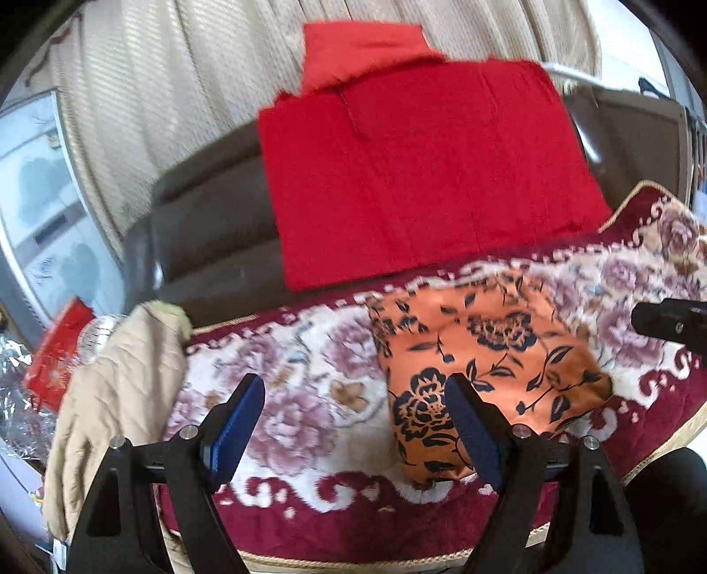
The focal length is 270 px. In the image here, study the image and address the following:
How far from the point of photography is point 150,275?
2.472 feet

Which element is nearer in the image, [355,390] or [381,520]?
[381,520]

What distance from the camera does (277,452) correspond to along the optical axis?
0.294m

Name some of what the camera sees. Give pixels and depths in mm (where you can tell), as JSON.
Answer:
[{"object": "floral blanket", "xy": [301, 365], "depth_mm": 395}, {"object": "red cushion", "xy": [419, 168], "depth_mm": 532}, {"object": "beige quilted cloth", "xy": [119, 397]}]

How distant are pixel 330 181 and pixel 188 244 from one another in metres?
0.441

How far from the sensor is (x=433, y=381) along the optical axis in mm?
248

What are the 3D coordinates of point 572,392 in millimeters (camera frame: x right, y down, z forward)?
(198, 79, 175)

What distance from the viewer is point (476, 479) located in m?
0.208

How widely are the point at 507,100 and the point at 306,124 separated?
0.521 meters

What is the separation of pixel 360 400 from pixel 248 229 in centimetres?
50.0

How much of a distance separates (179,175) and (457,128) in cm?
77.7

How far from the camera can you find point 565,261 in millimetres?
406

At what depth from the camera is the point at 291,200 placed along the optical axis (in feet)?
1.869

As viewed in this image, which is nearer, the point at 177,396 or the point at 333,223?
the point at 177,396

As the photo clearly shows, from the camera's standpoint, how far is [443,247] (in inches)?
21.31

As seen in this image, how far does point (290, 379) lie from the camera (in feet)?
1.253

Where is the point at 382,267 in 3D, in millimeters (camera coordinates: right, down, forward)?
(62, -78, 565)
